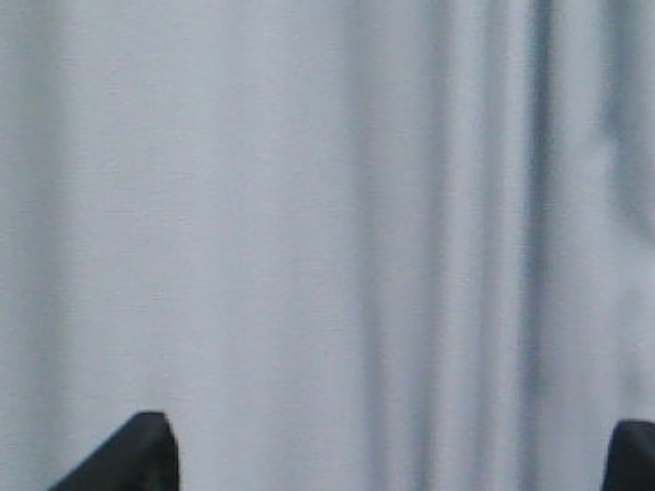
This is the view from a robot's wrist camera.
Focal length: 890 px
- Give the depth of the surface at 359,120 relative to the camera.
- 561 mm.
- Work out how far the surface at 368,406 is from the camera's viewpoint.
- 584 mm.
- Checking: how far is the surface at 204,490 from my camera right now?
- 582 mm.
- Range to the surface at 281,239?
- 543 mm.
